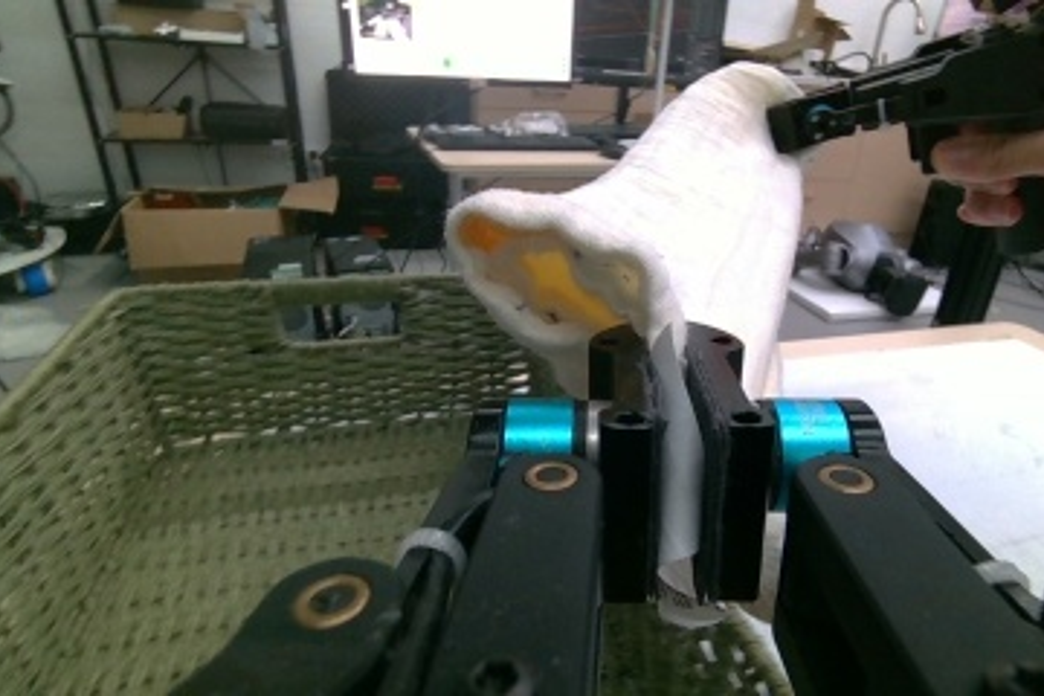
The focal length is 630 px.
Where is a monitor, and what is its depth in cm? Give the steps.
Pixel: (477, 39)
Endpoints: (343, 42), (569, 42)
Size in the image = 569 - 343 = 226 px
Actual size ~ 60.0 cm
Distance from the camera = focal length * actual size / size in the image = 630 * 60.0 / 226 = 167.3 cm
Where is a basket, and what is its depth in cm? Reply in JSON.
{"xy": [216, 456], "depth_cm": 41.7}
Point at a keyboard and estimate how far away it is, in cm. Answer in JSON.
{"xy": [450, 140], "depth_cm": 168.4}
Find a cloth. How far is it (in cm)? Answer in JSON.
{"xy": [587, 253], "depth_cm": 11.9}
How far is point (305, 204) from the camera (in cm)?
240.1
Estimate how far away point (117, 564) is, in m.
0.332
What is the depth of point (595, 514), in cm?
6.5
